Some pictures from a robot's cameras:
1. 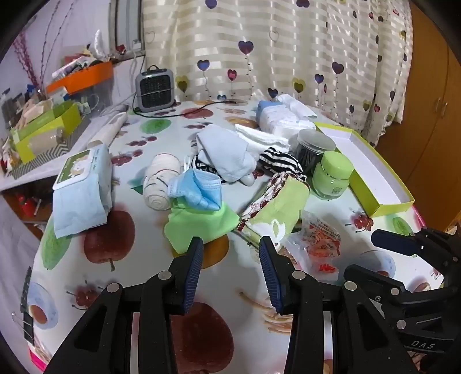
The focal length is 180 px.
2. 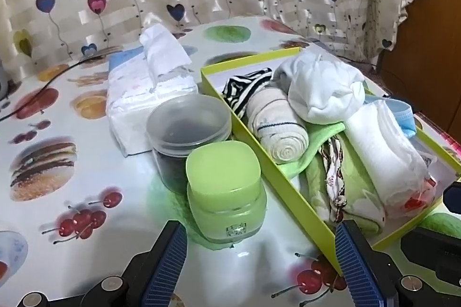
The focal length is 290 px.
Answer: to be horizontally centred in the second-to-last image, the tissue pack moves right.
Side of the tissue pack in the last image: left.
